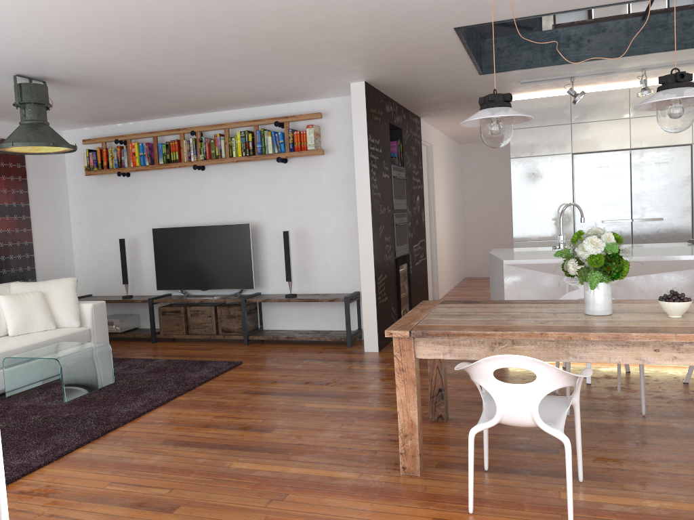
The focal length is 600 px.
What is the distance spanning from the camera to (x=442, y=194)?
9281mm

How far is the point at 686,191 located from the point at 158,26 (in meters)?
5.22

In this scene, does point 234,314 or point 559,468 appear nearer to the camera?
point 559,468

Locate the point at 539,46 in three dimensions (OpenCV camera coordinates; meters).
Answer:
(1.68, -1.87, 5.24)

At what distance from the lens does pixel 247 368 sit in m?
5.30

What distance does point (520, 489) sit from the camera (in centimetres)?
277

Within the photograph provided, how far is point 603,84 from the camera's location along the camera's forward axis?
6.22m

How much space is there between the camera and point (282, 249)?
6474 millimetres

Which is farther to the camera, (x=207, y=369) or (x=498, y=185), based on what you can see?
(x=498, y=185)

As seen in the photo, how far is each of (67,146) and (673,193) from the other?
5671 millimetres

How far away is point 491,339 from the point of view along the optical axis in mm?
2799

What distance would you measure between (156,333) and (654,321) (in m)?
5.30

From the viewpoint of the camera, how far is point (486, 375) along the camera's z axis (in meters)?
2.50

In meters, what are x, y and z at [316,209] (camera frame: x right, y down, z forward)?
(-0.32, -0.53, 6.31)

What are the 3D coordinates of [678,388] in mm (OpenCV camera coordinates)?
(2260, 877, 4103)

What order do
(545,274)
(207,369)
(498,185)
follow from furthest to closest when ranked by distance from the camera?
(498,185), (207,369), (545,274)

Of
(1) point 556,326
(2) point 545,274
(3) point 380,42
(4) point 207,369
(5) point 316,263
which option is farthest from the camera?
(5) point 316,263

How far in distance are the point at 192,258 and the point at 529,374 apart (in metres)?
3.80

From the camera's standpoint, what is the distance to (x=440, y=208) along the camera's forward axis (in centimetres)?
902

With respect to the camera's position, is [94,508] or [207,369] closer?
[94,508]

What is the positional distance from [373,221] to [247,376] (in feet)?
5.90

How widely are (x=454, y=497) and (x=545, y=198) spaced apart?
448 centimetres

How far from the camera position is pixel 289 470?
3105mm
